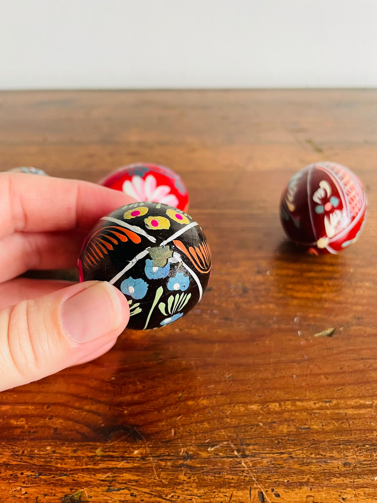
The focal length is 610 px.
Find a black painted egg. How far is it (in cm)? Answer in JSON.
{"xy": [150, 260], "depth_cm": 17.9}
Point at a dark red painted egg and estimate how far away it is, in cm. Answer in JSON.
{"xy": [323, 207], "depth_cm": 22.0}
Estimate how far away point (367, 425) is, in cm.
18.3
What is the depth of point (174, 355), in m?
0.201
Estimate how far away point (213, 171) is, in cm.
28.5
